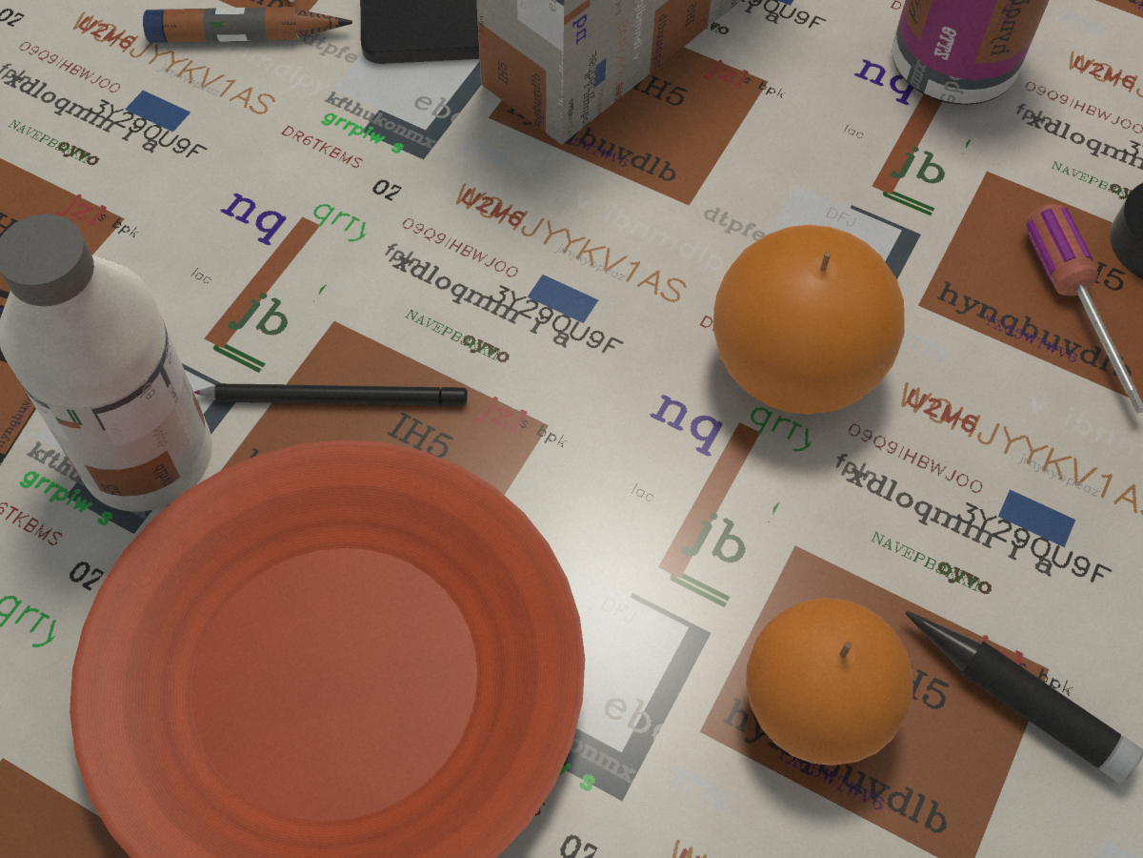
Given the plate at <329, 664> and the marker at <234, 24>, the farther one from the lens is the marker.
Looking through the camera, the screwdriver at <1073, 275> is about 0.64 m away.
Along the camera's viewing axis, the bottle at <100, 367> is 0.51 m out.
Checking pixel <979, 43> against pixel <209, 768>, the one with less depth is pixel <209, 768>.
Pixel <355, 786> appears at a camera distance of 0.54 m.
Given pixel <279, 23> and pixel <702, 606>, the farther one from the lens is pixel <279, 23>.
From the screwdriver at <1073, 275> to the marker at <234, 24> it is 0.43 m.
